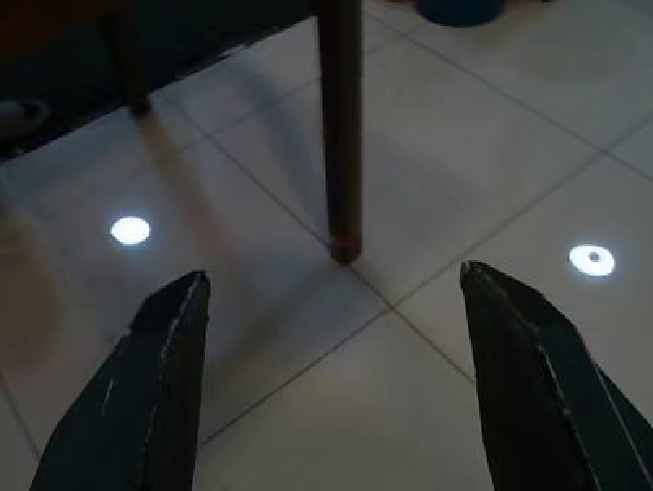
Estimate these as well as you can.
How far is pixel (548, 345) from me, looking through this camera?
8 cm.
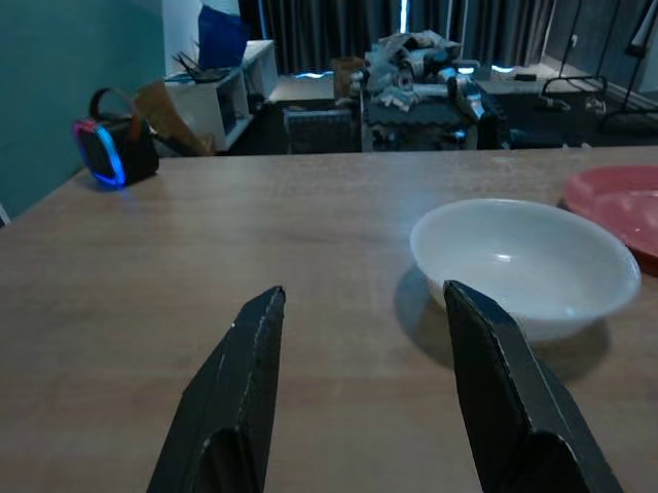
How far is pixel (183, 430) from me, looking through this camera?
7 cm.
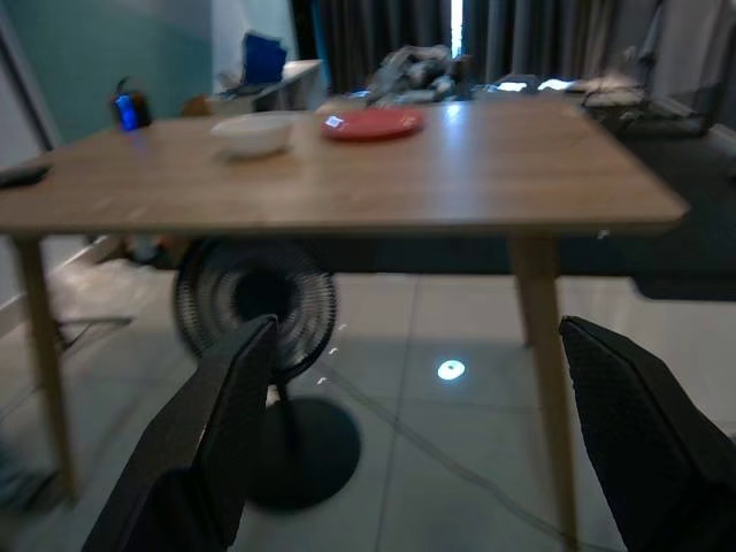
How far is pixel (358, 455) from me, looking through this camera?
106 cm.
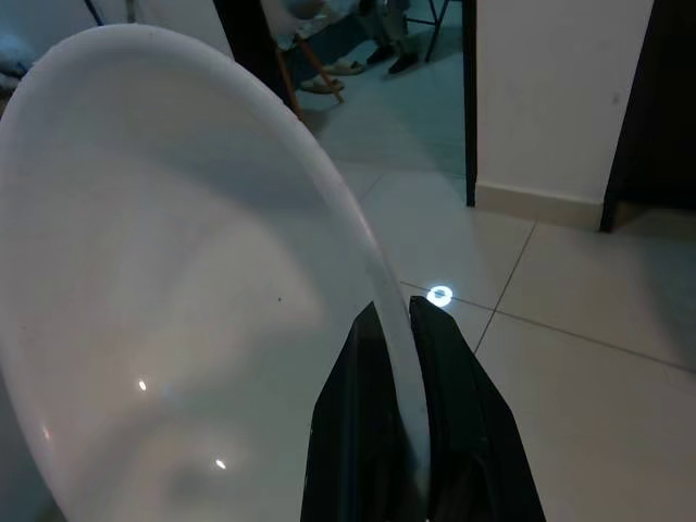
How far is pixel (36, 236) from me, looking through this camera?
14 cm.
